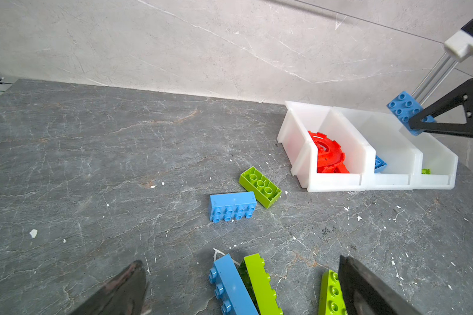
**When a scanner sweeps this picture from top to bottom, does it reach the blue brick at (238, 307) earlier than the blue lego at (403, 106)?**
No.

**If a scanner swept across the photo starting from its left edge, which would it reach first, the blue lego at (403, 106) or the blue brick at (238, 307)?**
The blue brick.

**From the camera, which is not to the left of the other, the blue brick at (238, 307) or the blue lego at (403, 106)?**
The blue lego.

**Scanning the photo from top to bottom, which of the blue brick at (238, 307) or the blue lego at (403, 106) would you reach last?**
The blue brick.

